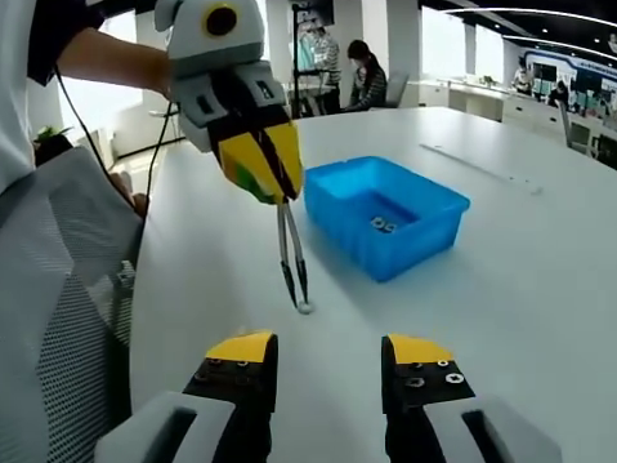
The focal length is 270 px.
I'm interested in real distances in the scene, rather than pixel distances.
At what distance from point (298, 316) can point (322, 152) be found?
1.338 feet

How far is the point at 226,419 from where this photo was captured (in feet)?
0.181

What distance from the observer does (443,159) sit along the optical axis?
19.06 inches

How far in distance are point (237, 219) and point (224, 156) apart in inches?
7.92

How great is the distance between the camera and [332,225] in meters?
0.280

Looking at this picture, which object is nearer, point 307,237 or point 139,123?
point 307,237

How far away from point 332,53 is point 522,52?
5.639 metres

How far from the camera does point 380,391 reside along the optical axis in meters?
0.148

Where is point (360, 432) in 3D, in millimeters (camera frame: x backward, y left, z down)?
(-126, -27, 118)

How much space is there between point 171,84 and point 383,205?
0.910 feet

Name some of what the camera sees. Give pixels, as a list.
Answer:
- tweezers (295,249)

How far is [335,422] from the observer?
5.25 inches

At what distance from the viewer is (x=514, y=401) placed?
114 millimetres

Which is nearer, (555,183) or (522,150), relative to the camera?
(555,183)

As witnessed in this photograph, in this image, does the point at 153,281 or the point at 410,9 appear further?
the point at 410,9

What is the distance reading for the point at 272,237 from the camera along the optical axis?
0.998ft

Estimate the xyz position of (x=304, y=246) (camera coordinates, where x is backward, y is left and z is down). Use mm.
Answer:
(-285, 4, 16)

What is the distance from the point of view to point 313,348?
18.2 cm
